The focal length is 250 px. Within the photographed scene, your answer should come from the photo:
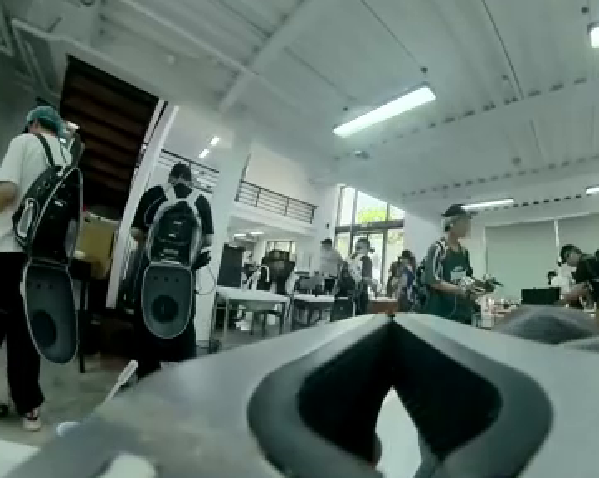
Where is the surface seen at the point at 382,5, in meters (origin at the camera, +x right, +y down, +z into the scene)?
(0.444, -1.569, 1.183)

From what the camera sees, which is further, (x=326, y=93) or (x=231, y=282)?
(x=231, y=282)

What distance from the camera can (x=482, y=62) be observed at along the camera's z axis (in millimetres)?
1304

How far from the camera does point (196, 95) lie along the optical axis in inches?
102.06

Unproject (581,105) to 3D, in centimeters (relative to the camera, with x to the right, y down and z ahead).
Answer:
(232.6, -107.0, 102.7)

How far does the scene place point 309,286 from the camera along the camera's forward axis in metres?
4.286

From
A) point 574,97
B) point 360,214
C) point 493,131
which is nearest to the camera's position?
point 574,97

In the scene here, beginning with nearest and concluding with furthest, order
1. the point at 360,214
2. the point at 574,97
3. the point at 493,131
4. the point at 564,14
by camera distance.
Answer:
1. the point at 564,14
2. the point at 574,97
3. the point at 493,131
4. the point at 360,214

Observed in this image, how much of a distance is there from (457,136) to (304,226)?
3864 millimetres

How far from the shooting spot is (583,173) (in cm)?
193.8

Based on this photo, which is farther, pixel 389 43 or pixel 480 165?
pixel 480 165

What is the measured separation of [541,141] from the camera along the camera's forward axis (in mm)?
1926

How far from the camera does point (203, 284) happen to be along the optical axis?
2.728 m

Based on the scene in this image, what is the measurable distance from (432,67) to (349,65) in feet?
2.421

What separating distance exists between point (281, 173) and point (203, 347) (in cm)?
379.9

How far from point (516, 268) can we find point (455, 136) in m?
3.489

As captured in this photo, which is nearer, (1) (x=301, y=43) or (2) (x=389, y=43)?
(2) (x=389, y=43)

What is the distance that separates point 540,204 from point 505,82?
131.75 inches

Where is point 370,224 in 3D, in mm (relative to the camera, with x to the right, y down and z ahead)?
(1487, -274, 5195)

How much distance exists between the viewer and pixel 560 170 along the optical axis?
2.233 metres

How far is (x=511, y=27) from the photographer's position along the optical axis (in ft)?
2.989

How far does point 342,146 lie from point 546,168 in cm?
318.0

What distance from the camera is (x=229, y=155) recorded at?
2.933 meters
